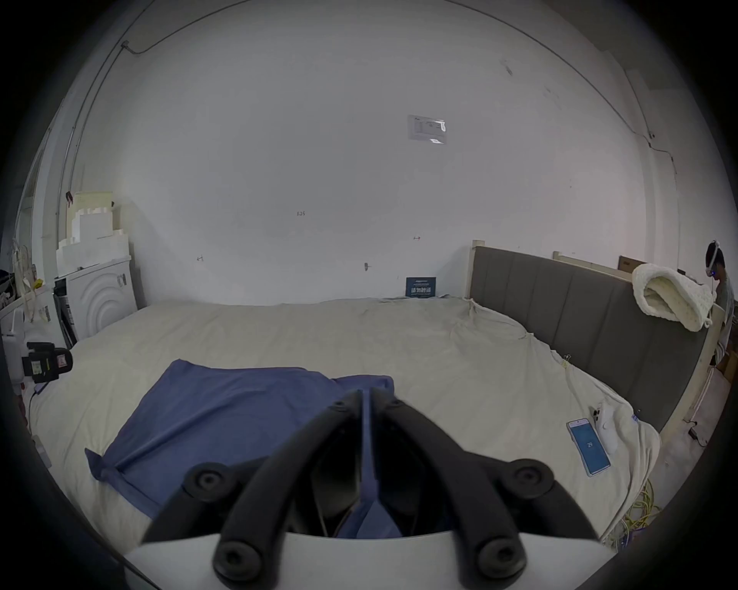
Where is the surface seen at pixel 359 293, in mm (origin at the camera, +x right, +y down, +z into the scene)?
(-51, -11, 1185)

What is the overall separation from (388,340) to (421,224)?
70.6 centimetres

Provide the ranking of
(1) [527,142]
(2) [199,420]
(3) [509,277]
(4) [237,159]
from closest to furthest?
(2) [199,420] → (3) [509,277] → (4) [237,159] → (1) [527,142]

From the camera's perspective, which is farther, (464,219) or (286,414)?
(464,219)

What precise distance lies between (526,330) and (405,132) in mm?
1122

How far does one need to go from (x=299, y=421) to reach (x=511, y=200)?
1.536m

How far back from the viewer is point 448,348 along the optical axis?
643mm

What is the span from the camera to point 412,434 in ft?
0.210

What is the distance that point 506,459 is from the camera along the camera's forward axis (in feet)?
0.885

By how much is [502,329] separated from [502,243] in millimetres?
745

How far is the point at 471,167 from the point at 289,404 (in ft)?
4.564

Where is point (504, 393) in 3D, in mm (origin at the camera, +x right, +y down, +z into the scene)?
(323, 234, 423)

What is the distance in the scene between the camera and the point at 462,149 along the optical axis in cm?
100.7

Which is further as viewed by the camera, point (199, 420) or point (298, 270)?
point (298, 270)

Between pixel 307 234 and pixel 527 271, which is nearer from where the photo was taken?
pixel 527 271

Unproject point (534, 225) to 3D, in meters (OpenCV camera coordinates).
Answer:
(1.134, -0.485, 1.178)

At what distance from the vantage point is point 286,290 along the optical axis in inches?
44.55

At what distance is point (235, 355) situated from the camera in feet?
1.906

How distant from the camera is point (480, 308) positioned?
0.875 metres

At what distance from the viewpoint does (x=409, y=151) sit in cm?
99.6

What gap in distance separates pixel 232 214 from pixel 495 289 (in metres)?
1.383

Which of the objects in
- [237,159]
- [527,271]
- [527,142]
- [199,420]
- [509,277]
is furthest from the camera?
[527,142]

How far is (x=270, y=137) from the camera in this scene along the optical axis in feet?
2.918
